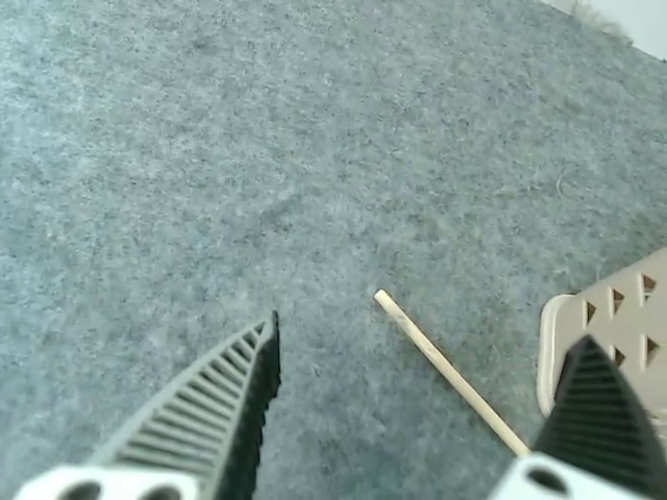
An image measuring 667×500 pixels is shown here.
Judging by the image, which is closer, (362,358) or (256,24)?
(362,358)

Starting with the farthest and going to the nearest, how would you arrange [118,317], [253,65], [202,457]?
[253,65] > [118,317] > [202,457]

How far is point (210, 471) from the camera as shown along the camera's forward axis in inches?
3.09

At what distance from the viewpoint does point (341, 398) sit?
0.629 ft

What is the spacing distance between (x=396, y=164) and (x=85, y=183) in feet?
0.484

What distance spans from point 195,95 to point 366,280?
0.129 meters

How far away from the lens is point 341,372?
0.641 feet

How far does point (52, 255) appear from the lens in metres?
0.196

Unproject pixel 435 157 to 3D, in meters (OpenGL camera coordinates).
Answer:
(0.055, 0.051, -0.250)

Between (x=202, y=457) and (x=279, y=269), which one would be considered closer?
(x=202, y=457)

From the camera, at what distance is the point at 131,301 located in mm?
194

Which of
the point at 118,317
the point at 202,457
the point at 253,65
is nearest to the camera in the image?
the point at 202,457

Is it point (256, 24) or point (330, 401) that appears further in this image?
point (256, 24)

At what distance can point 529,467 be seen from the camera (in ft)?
0.242

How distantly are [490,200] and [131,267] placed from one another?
17.6cm

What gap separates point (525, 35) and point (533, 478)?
0.305 m

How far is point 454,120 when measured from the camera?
0.263m

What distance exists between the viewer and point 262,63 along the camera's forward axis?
10.12 inches

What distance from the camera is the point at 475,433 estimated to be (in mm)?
195

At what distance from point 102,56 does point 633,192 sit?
0.294m

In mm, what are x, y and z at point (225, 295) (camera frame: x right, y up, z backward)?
(-45, -18, -200)

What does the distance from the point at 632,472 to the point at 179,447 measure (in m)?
0.075

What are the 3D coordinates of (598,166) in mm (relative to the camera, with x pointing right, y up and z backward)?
(151, 49, -268)
